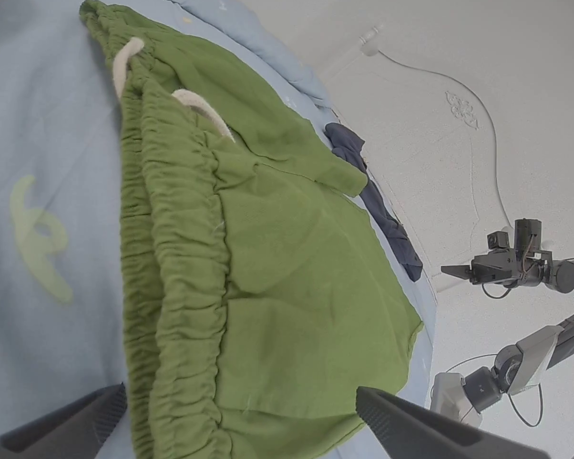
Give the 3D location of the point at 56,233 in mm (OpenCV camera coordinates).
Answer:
(-87, -2, 70)

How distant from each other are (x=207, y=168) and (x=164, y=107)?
0.034 meters

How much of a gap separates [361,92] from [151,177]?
4.935 feet

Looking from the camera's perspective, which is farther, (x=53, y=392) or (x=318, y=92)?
(x=318, y=92)

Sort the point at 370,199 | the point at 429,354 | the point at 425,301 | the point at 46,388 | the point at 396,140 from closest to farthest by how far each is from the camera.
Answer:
1. the point at 46,388
2. the point at 429,354
3. the point at 370,199
4. the point at 425,301
5. the point at 396,140

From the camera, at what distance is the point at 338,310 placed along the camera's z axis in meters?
0.120

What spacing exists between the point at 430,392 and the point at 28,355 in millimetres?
654

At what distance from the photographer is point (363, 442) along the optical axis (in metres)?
0.147

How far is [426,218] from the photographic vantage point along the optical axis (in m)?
1.101

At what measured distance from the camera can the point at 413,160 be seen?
1148 millimetres

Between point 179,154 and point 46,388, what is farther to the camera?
point 179,154

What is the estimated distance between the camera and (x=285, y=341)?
97mm

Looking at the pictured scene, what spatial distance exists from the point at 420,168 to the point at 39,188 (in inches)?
51.71

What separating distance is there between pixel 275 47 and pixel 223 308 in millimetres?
904

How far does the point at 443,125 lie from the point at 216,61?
1254mm

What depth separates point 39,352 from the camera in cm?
4.6

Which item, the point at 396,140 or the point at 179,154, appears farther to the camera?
the point at 396,140

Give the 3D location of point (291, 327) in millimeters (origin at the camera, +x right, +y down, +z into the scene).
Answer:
(3, 41, 100)

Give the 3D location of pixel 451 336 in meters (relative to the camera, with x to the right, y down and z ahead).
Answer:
(0.772, 0.450, 0.976)

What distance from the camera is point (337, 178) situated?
0.380 m

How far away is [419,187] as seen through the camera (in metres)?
1.126

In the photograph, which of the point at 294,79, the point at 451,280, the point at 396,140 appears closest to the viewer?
the point at 294,79

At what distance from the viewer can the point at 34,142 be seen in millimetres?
76
